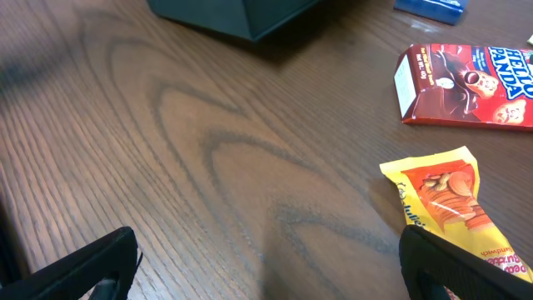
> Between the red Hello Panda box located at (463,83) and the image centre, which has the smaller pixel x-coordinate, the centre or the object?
the centre
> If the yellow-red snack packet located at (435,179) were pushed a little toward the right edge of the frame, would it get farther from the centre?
yes
